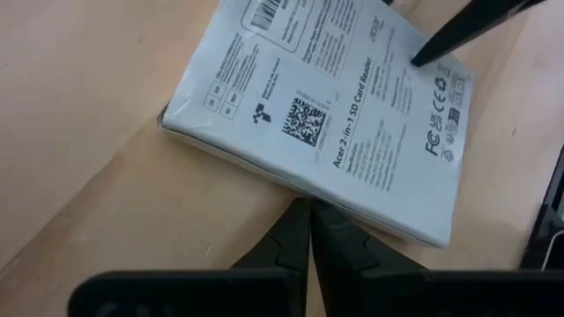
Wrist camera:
Which lies at the greater depth: the spot at (472,187) or the spot at (63,284)? the spot at (472,187)
Which lies at the greater depth: the spot at (261,206) or the spot at (458,114)? the spot at (458,114)
Which lies at the greater depth: the spot at (533,122) or the spot at (384,200)? the spot at (533,122)
How long would a straight line from the spot at (63,284) to the spot at (533,122) be? approximately 24.6 cm
How long would a straight line from the spot at (408,217) to the spot at (472,187) be? approximately 6.4 cm
Estimate how far the spot at (458,114) lies from the spot at (261,206) in the physical scene. approximately 10.0 cm
How far away does the spot at (408,217) sit from the point where this was shot? approximately 11.0 cm
